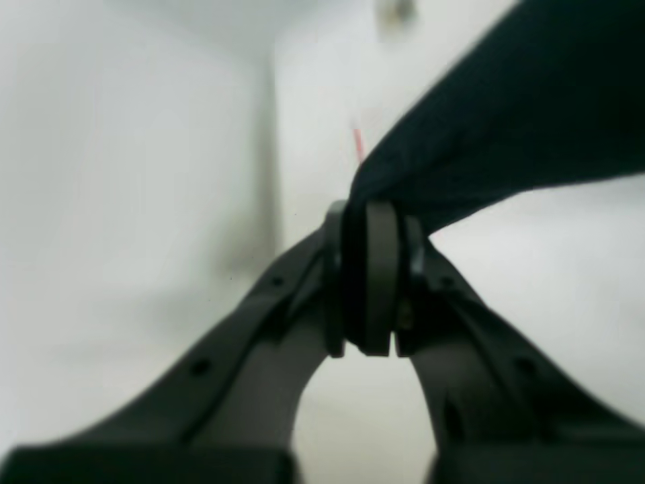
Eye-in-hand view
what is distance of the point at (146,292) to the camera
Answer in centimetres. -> 53.0
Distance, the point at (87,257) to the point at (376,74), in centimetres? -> 44.4
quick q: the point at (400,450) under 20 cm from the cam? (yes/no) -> No.
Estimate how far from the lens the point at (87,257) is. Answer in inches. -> 19.4
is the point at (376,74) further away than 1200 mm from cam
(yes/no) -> No.
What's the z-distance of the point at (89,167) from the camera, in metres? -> 0.506
